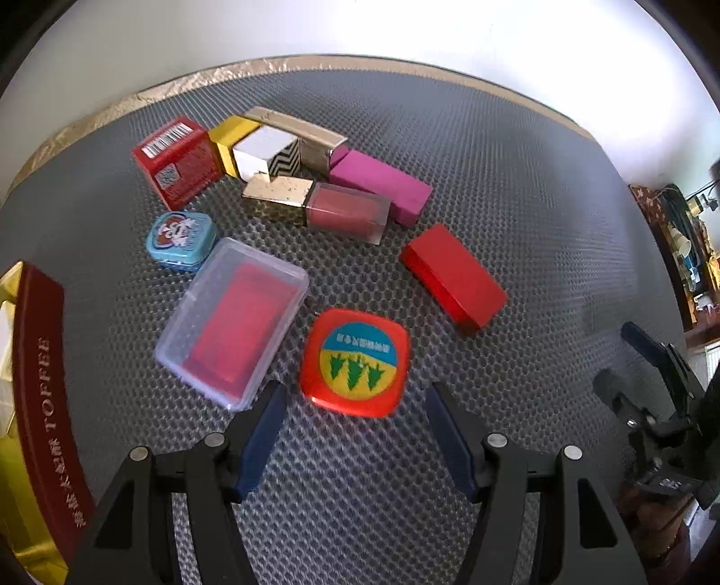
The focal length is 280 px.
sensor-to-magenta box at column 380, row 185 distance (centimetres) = 17
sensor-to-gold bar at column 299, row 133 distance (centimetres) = 16
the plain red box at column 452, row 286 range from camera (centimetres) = 15
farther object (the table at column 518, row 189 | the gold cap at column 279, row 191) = table
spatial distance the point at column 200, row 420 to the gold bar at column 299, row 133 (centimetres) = 19
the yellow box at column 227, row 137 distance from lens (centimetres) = 15
